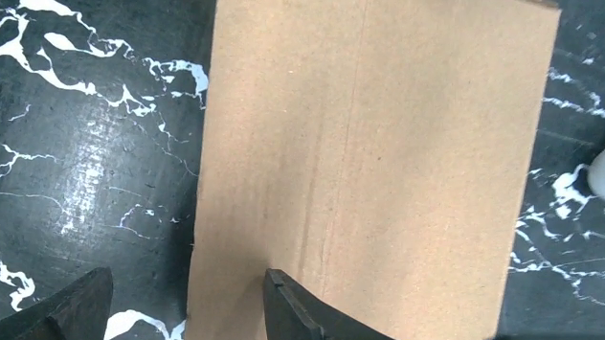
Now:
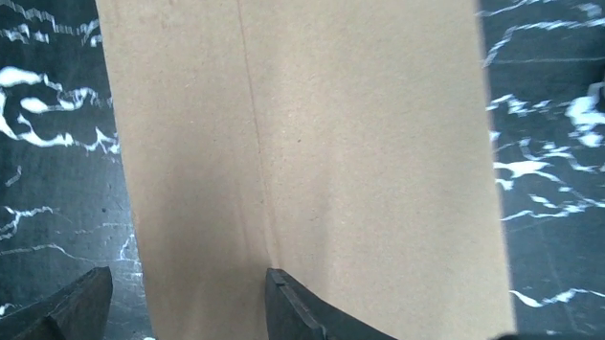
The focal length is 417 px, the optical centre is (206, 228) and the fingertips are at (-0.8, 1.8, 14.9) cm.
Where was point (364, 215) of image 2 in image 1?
[410, 243]
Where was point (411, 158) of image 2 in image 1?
[460, 200]
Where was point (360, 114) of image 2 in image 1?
[434, 148]
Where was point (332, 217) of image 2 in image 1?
[385, 239]
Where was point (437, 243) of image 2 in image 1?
[457, 282]
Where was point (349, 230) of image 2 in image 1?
[395, 254]
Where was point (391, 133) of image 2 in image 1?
[452, 173]
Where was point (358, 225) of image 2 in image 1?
[403, 251]
